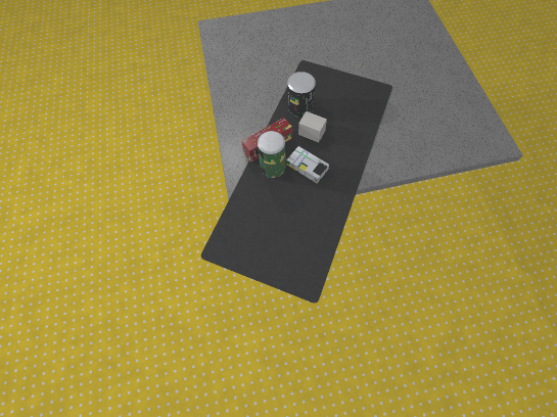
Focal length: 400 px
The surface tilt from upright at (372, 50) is 90 degrees.
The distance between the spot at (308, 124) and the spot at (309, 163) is 107 mm.
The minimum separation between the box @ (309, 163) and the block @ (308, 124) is 49 mm.
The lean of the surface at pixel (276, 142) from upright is 89 degrees.
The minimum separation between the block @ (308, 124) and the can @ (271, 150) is 92 mm.
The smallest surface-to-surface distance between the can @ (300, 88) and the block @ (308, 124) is 18 mm.
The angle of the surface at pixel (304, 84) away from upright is 89 degrees.
